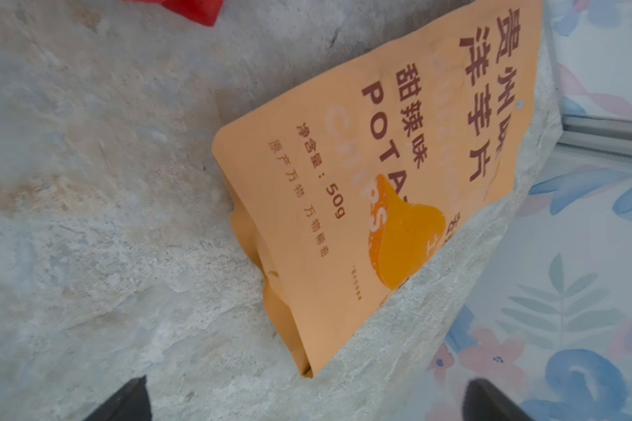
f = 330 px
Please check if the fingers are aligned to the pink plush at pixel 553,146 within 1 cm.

No pink plush in view.

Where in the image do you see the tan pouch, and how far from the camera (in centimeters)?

376,200, 17 cm

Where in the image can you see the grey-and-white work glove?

Not in this picture.

